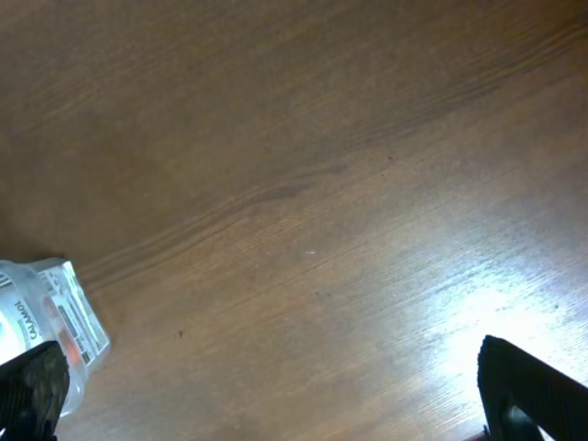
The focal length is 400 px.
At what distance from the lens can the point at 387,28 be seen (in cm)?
38.6

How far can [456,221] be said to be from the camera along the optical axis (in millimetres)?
406

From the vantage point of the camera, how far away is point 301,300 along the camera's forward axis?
400 millimetres

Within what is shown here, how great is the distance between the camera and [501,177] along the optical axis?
0.406m

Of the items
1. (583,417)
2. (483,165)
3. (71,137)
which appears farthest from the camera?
(483,165)

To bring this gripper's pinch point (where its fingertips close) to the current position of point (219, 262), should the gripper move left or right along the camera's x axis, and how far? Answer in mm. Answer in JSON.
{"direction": "left", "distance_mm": 65}

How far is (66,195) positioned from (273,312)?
0.777 ft

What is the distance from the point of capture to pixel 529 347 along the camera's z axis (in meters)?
0.422

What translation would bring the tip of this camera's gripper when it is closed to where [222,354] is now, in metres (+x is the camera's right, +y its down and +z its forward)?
(-0.064, 0.102, 0.304)

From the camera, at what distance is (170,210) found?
15.06 inches

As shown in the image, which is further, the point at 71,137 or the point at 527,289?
the point at 527,289

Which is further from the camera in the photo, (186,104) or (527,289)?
(527,289)

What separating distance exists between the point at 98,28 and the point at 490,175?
0.406 meters

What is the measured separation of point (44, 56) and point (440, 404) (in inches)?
20.73

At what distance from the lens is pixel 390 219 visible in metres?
0.400

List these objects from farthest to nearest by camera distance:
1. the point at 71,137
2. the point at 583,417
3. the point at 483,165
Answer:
the point at 483,165
the point at 71,137
the point at 583,417

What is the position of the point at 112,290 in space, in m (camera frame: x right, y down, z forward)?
(-0.183, 0.071, 0.384)

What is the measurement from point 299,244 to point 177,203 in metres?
0.127

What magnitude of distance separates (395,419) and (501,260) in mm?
194

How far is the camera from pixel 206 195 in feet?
1.260

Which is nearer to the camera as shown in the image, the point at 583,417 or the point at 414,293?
the point at 583,417

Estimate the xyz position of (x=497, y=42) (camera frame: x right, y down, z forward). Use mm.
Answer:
(193, -170, 395)

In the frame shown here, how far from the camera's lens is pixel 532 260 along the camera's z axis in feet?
1.361

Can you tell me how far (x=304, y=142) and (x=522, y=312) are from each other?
0.909 ft

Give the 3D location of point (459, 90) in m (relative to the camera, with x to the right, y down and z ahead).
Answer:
(0.158, -0.125, 0.396)

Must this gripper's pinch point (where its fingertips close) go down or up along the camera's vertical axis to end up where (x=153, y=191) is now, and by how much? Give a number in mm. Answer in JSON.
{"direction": "up", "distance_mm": 63}

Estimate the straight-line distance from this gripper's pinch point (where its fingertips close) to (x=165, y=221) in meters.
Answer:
0.313
